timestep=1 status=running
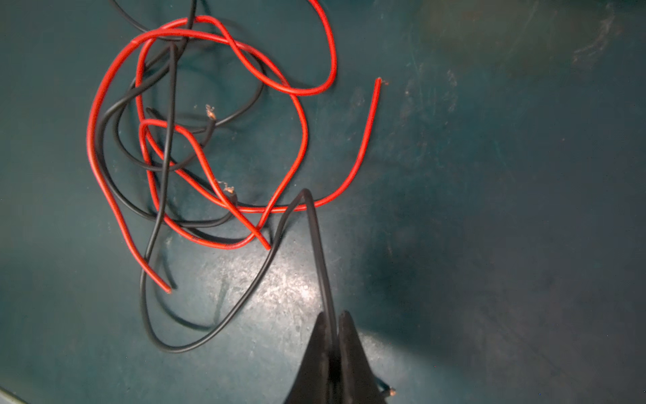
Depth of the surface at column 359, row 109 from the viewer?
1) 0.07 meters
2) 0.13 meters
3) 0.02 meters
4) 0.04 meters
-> 2
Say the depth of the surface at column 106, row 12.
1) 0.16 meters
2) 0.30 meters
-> 1
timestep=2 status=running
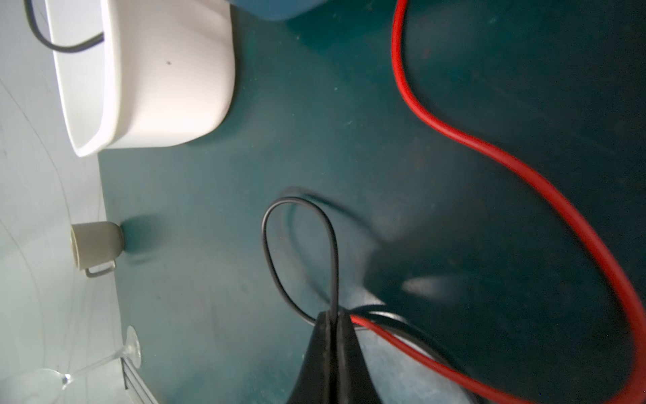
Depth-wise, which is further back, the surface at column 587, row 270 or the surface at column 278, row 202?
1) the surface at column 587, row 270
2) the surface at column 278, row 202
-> 2
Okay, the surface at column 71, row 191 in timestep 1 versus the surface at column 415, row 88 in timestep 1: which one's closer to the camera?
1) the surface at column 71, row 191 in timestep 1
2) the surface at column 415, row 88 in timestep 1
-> 2
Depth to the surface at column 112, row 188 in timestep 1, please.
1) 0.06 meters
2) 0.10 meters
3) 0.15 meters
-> 3
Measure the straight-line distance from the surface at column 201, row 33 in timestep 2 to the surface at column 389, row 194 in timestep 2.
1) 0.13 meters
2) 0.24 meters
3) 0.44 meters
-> 1
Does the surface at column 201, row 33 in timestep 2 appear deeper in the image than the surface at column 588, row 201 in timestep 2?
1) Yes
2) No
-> 1
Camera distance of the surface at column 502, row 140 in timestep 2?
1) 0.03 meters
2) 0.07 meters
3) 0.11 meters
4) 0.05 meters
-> 2
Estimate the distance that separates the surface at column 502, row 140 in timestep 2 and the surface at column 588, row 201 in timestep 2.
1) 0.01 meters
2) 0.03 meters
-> 2
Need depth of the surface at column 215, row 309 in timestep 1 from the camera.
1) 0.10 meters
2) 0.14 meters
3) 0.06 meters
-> 2
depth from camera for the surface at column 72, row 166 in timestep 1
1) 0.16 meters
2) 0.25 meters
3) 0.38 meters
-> 1
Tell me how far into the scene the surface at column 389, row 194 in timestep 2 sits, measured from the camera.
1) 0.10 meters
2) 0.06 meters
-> 1
